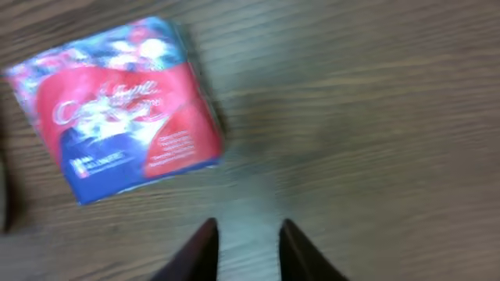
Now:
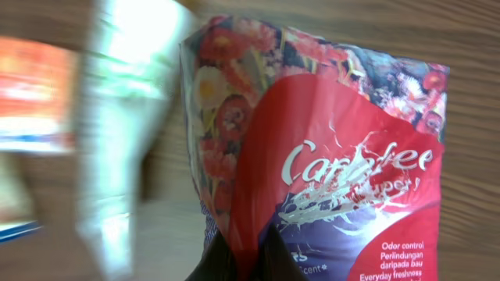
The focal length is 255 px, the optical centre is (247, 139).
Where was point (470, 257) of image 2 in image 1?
[342, 158]
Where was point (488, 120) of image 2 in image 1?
[279, 24]
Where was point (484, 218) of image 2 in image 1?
[333, 116]
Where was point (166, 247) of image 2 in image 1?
[67, 238]
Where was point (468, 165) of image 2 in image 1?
[285, 73]
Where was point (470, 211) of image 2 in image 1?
[315, 115]
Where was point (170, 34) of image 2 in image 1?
out of view
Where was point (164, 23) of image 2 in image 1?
out of view
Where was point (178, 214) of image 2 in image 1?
[62, 207]
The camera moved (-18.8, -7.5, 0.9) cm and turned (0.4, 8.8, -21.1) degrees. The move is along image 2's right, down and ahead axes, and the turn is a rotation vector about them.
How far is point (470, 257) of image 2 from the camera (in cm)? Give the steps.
Match in image 1: (342, 158)
Lens distortion: small
Corrected for the turn = (342, 158) rotated by (-0.4, -8.8, 21.1) degrees = (288, 184)
Disparity in x = 288 - 470 = -182 px
Pixels from centre = 288 - 247 = 41 px
Depth = (focal length × move right - pixels from centre × move ahead) / disparity = (255 × (-18.8) - 41 × 0.9) / (-182) = (-4794 - 36.9) / (-182) = -4830.9 / (-182) = 26.5 cm
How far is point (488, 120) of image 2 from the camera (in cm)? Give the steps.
Match in image 1: (279, 24)
Lens distortion: small
Corrected for the turn = (279, 24) rotated by (-0.4, -8.8, 21.1) degrees = (278, 40)
Disparity in x = 278 - 488 = -210 px
Pixels from centre = 278 - 247 = 31 px
Depth = (focal length × move right - pixels from centre × move ahead) / disparity = (255 × (-18.8) - 31 × 0.9) / (-210) = (-4794 - 27.9) / (-210) = -4821.9 / (-210) = 23.0 cm
